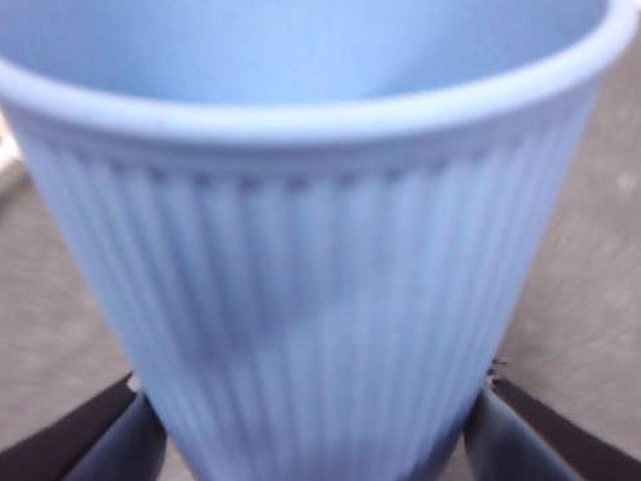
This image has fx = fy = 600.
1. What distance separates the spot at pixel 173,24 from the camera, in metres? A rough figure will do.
0.10 m
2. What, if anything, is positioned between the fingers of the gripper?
A ribbed blue cup is positioned between the gripper's fingers.
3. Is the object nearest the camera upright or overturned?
Upright
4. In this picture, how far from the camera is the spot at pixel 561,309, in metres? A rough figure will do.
0.29 m
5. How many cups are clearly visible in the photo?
There is one cup clearly visible.
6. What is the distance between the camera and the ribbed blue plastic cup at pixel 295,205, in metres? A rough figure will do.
0.05 m
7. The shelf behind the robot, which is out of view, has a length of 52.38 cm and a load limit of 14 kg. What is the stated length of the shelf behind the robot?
52.38 cm
